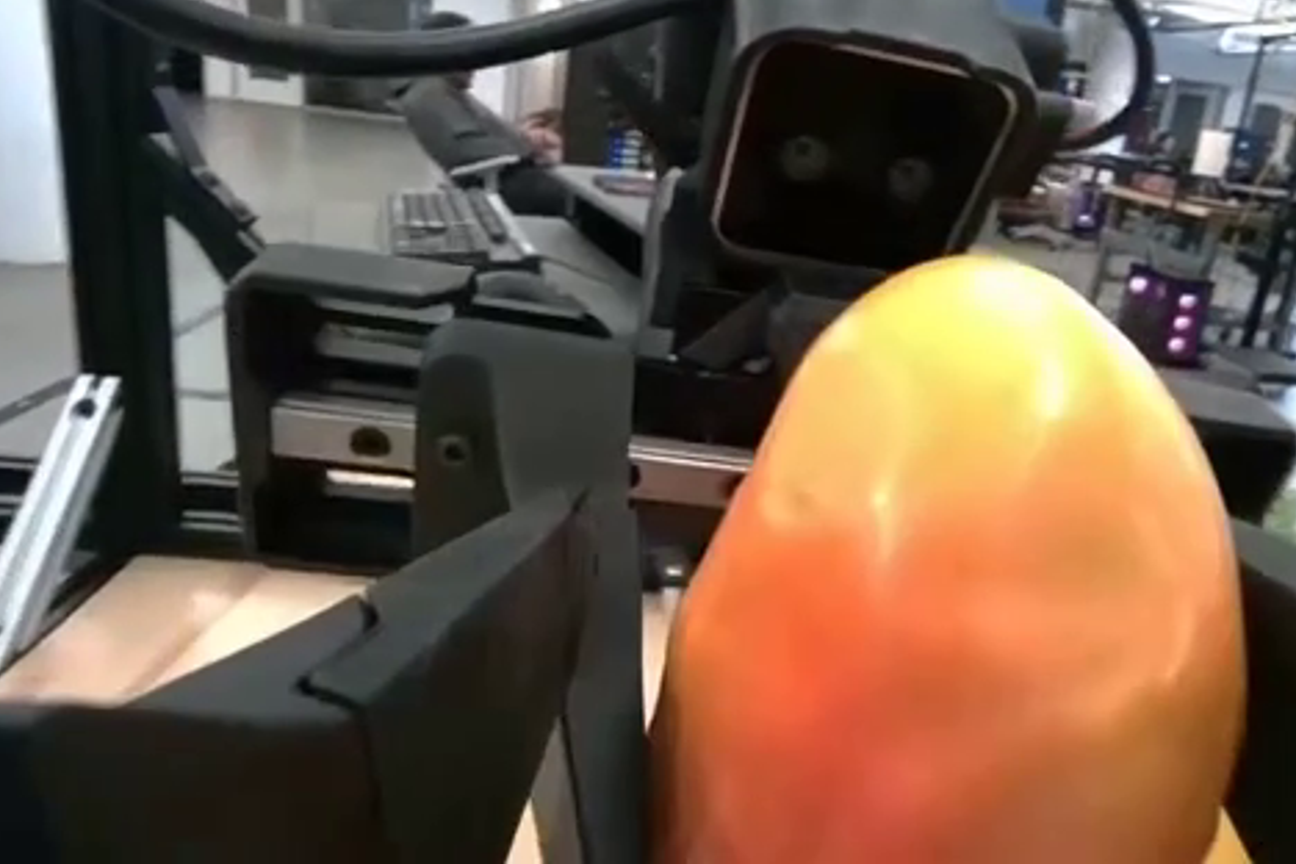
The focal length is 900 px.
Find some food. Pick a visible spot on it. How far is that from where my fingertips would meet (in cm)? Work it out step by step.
Where the fingertips would meet: at (863, 523), depth ≈ 10.9 cm
Food: at (951, 699), depth ≈ 6.9 cm
Ahead = object depth - fingertip depth = 6.9 - 10.9 = -4.0 cm
Right of the fingertips ≈ 0.3 cm
Down from the fingertips ≈ 0.7 cm
Total distance = √(ahead² + right² + down²) = √((-4.0)² + 0.3² + 0.7²) = 4.1 cm
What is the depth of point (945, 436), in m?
0.07
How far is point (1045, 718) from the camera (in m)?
0.07
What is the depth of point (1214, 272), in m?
5.05
